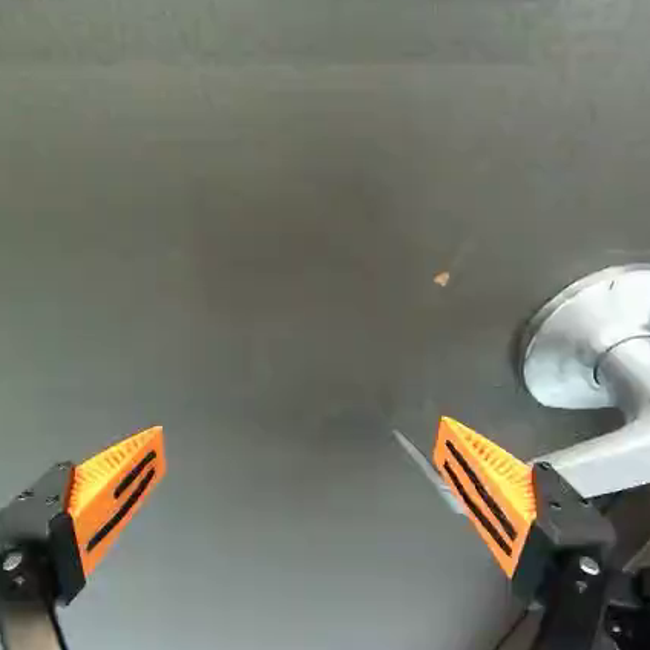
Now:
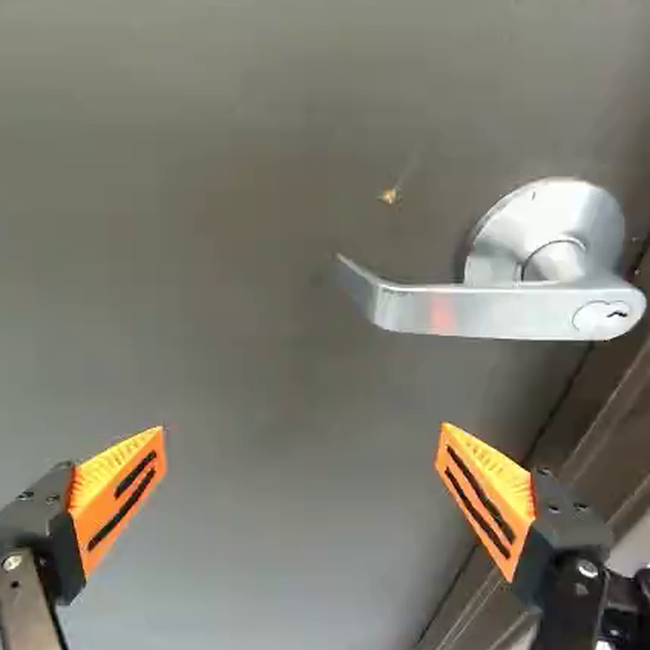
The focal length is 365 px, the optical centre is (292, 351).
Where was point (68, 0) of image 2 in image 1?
[90, 73]
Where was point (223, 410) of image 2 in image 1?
[241, 489]
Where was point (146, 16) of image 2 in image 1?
[176, 91]
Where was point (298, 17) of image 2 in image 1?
[347, 94]
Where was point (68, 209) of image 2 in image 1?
[83, 285]
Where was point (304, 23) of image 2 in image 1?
[353, 101]
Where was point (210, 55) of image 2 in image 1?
[246, 133]
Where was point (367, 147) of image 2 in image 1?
[417, 230]
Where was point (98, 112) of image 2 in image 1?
[120, 189]
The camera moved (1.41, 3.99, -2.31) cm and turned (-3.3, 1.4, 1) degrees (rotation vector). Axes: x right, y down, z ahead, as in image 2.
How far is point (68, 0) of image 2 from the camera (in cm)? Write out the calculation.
Match in image 1: (90, 73)
Lens distortion: too large to triangulate
Depth: about 16.3 cm
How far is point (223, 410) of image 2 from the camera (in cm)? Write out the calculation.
Match in image 1: (241, 489)
Lens distortion: small
Corrected for the turn = (241, 489) rotated by (3.3, -1.4, -1) degrees = (235, 467)
Disparity in y = 467 - 410 = 57 px
Pixels from centre = 467 - 351 = 116 px
Depth = (focal length * move down - pixels from centre * move ahead) / disparity = (365 * 3.99 - 116 * (-2.31)) / 57 = (1456.35 - (-267.96)) / 57 = 1724.31 / 57 = 30.3 cm
